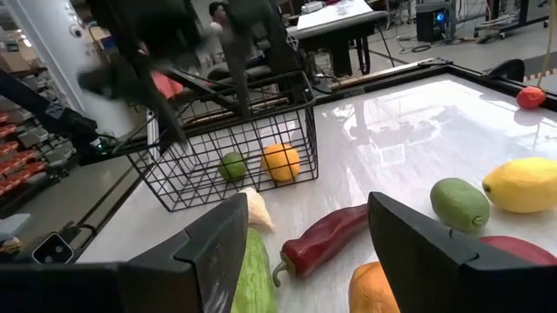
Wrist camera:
Once the picture is rotated 180 degrees, which would have the smaller top-origin y pixel value, the green lime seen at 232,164 or the long dark red pepper seen at 310,250?
Options: the long dark red pepper | the green lime
the long dark red pepper
Suppose a depth sensor's output is colored so far things are bright and near things are dark. Which of the long dark red pepper seen at 310,250 or the green lime shows up brighter?
Options: the green lime | the long dark red pepper
the green lime
From the camera's perspective, should a hand pushing the green lime sideways toward the gripper start on its right or left side?
Options: left | right
left
If the left side of the image is trimmed away right up to the gripper, is the green lime removed?
Options: yes | no
yes
If the picture were mirrored top-to-bottom, would the green lime then sit nearer the bottom edge than the long dark red pepper seen at 310,250?
Options: yes | no
yes
